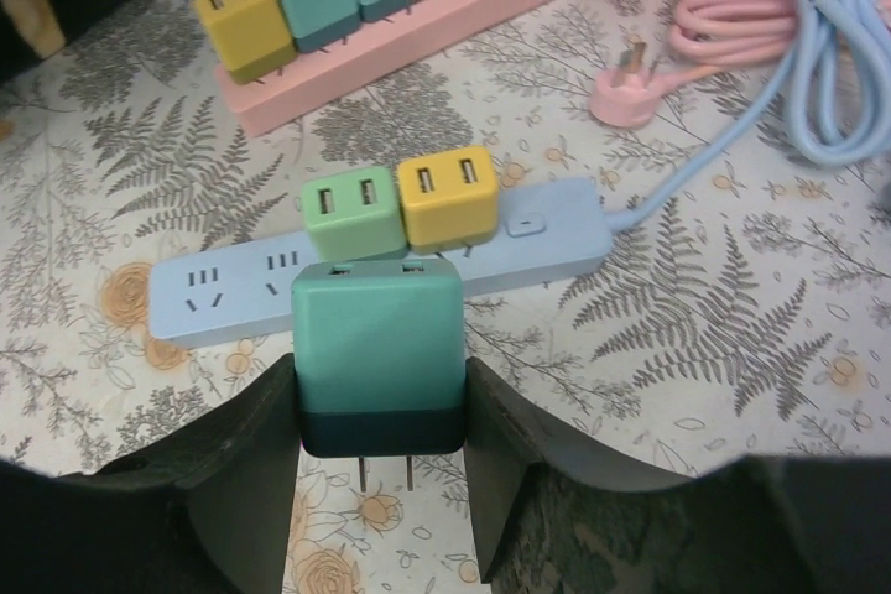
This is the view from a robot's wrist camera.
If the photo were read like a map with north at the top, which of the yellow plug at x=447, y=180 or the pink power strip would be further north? the pink power strip
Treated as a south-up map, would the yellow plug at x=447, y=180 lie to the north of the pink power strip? yes
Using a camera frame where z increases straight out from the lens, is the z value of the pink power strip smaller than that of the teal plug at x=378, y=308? no
